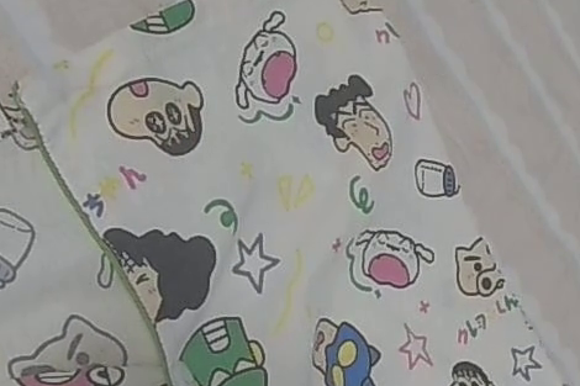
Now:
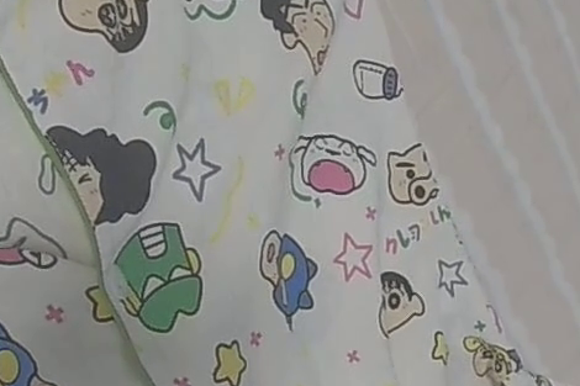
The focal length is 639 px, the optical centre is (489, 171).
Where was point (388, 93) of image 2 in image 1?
[447, 190]
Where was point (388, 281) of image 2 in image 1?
[461, 371]
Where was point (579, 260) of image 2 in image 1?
out of view
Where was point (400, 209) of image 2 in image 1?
[467, 300]
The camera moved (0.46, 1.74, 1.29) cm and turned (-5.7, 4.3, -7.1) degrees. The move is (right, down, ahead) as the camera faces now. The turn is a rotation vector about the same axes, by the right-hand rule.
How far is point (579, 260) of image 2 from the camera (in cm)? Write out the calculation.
In image 1: out of view, so can't triangulate
Depth by eye ≈ 59.0 cm
